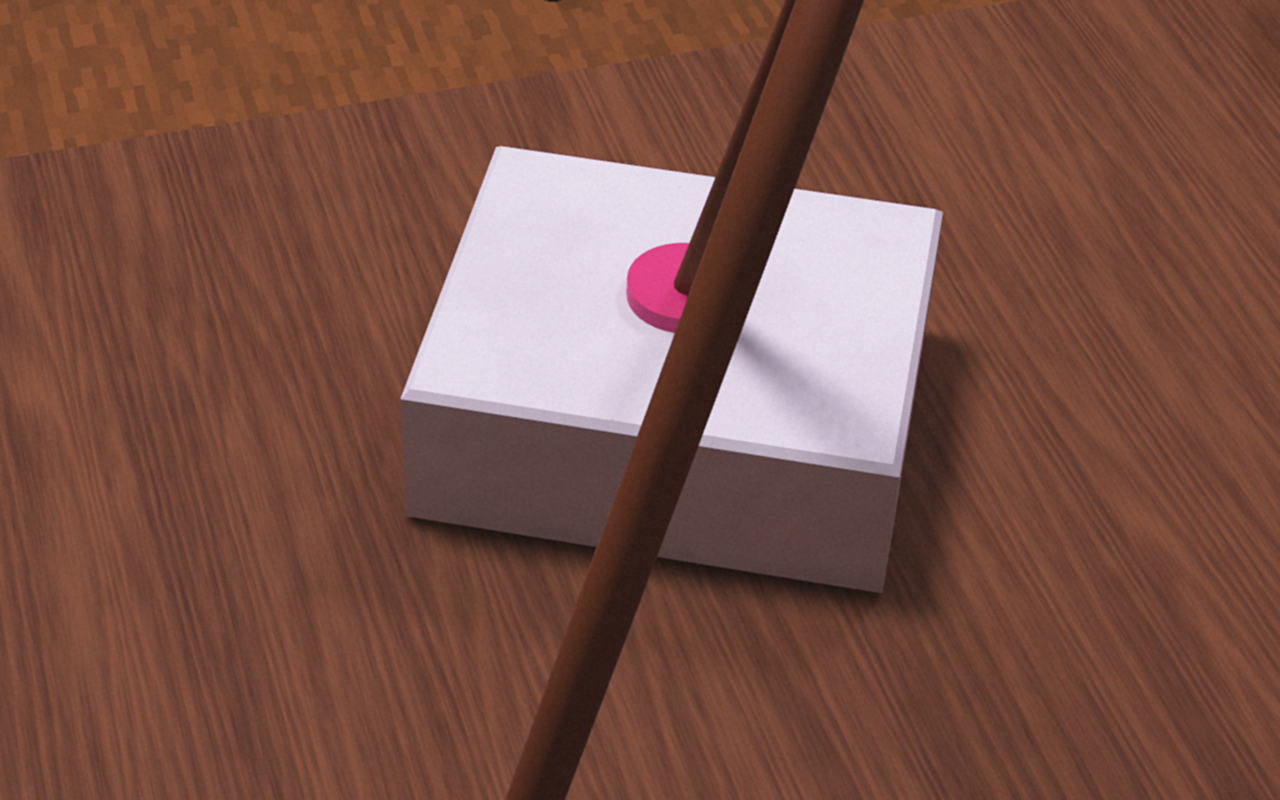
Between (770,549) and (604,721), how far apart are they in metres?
0.063

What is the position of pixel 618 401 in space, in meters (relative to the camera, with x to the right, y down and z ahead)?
(-0.005, 0.000, 0.623)

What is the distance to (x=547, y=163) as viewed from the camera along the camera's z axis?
2.266 feet

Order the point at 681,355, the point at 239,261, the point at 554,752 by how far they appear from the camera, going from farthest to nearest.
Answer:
the point at 239,261 → the point at 554,752 → the point at 681,355

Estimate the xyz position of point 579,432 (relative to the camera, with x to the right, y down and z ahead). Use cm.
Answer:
(-1.5, 0.8, 62.0)

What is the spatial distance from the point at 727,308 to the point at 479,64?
1872mm

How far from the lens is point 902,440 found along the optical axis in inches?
24.35

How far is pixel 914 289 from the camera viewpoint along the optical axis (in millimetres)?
658

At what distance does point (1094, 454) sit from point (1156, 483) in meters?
0.018

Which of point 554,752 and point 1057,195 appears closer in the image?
point 554,752

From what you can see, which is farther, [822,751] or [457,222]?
[457,222]

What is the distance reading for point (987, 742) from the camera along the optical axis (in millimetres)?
607

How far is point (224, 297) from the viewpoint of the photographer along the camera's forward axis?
71.4 cm

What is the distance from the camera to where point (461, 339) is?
63.7 cm

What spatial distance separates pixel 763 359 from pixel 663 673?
0.269ft

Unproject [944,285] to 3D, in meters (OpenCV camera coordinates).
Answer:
(0.087, -0.033, 0.729)

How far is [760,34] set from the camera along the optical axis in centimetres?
220.8

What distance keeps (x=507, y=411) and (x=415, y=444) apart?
0.028 meters

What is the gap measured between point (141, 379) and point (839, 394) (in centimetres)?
19.3

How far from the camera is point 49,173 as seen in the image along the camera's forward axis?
75.1cm

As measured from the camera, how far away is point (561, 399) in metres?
0.623

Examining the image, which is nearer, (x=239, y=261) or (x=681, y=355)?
(x=681, y=355)

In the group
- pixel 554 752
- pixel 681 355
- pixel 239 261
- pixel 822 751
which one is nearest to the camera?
pixel 681 355
